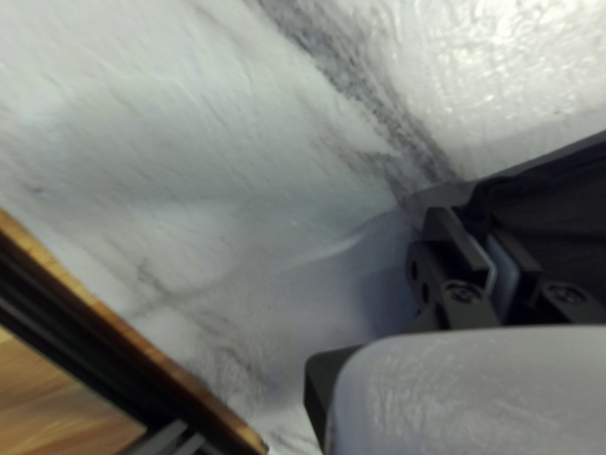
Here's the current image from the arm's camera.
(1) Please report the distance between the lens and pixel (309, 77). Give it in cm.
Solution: approx. 13.4 centimeters
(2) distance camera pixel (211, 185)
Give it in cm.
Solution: approx. 15.4 centimeters
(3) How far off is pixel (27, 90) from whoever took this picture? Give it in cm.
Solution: approx. 12.7 centimeters
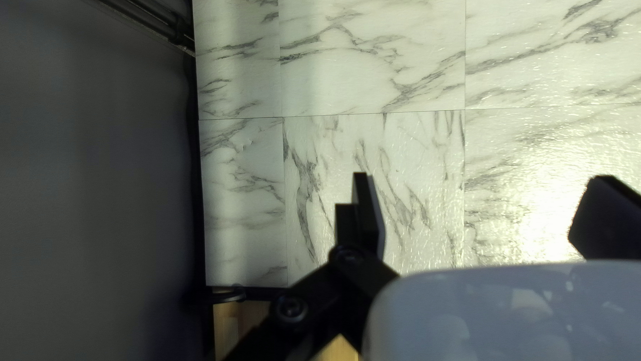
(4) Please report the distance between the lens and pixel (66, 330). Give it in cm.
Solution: approx. 42.0 centimeters
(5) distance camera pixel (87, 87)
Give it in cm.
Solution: approx. 44.5 centimeters
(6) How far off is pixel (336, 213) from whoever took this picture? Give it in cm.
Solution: approx. 12.9 centimeters
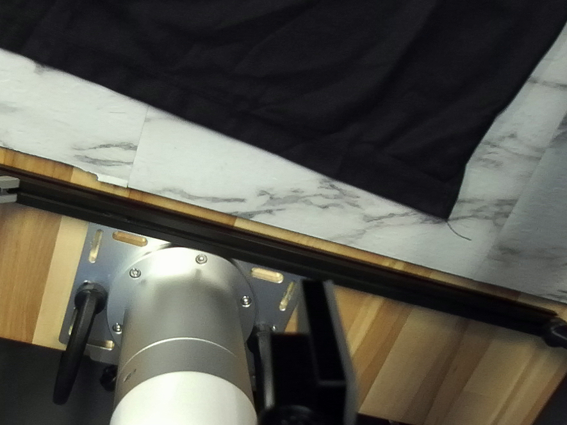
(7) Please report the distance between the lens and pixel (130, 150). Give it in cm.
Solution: approx. 43.4 centimeters
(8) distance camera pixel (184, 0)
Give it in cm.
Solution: approx. 39.7 centimeters
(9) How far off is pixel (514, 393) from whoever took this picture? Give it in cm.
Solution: approx. 54.8 centimeters
